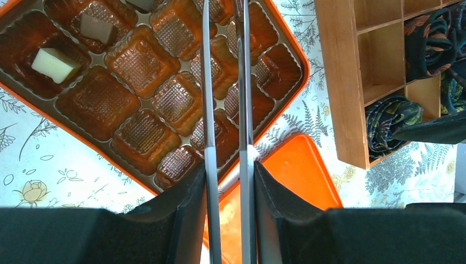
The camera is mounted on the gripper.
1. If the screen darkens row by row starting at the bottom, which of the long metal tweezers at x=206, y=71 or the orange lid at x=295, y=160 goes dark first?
the orange lid
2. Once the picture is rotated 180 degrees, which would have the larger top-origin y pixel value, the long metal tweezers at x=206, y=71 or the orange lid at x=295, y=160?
the long metal tweezers
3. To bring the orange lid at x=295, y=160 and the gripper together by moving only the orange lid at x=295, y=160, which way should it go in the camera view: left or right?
left
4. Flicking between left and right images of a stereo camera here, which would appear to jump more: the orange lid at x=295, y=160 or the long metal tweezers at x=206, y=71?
the long metal tweezers
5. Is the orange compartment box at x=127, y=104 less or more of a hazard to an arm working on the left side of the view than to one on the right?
more
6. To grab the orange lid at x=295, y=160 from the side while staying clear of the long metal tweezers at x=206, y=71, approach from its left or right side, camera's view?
right
